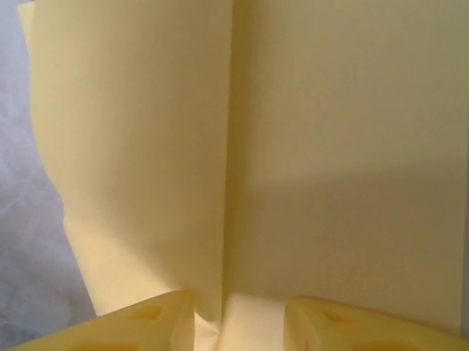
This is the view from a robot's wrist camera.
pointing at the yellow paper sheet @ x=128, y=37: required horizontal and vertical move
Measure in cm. left 2.4, up 5.3
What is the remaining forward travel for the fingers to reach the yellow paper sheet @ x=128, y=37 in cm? 1.9
